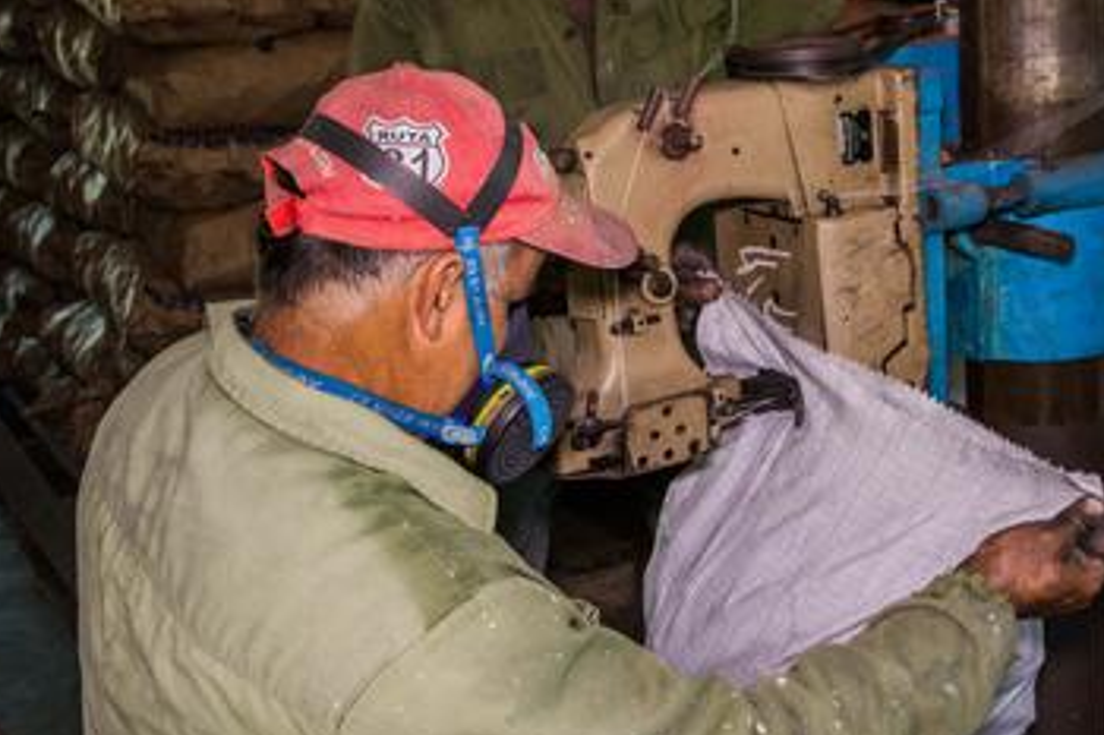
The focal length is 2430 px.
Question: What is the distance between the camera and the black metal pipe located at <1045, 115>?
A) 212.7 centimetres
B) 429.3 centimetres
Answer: A)

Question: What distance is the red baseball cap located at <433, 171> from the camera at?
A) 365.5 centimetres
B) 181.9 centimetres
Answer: B)

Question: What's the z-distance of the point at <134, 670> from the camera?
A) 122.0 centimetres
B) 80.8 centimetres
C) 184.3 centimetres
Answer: C)

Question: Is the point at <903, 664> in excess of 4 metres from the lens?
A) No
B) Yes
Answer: A)

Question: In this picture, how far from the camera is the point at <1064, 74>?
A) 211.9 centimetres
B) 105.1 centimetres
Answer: A)

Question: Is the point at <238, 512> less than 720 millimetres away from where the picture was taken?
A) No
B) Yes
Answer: A)

